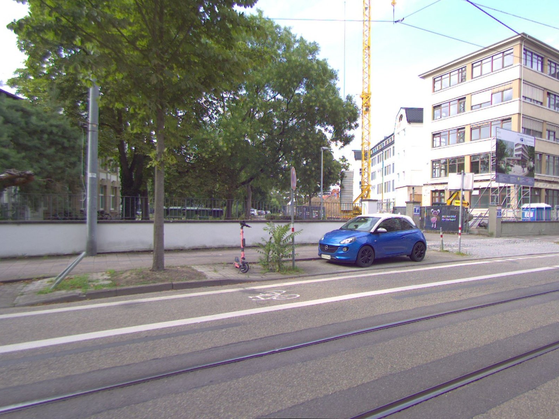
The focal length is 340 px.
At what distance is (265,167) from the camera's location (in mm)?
20802

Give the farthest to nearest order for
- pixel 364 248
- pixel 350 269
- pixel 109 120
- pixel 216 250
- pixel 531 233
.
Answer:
pixel 531 233, pixel 109 120, pixel 216 250, pixel 364 248, pixel 350 269

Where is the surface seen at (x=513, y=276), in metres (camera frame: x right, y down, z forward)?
(5.44, 1.50, 7.70)

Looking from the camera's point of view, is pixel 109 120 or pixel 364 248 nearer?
pixel 364 248

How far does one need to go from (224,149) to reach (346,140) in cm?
927

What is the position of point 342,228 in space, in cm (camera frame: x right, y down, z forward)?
(190, 56, 1027)

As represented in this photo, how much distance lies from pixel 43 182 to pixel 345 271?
13402 mm

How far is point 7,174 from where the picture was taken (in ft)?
39.3

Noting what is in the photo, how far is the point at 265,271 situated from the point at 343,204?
3740 centimetres

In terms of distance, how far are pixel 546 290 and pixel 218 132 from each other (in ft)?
51.1

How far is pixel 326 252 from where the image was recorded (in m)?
9.88

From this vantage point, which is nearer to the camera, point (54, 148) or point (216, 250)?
point (216, 250)

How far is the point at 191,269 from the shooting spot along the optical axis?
812cm

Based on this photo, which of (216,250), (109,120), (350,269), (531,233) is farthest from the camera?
(531,233)

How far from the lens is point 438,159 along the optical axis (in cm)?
4875

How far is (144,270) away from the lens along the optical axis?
296 inches

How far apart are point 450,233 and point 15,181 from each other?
73.1 feet

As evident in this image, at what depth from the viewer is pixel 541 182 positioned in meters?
41.4

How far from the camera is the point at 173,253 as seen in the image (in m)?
10.8

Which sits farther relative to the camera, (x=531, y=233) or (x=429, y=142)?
(x=429, y=142)

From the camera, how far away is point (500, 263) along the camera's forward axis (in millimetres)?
9737

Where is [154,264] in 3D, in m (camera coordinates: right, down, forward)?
(-2.75, 1.16, 7.75)

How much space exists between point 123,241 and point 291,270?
582 cm
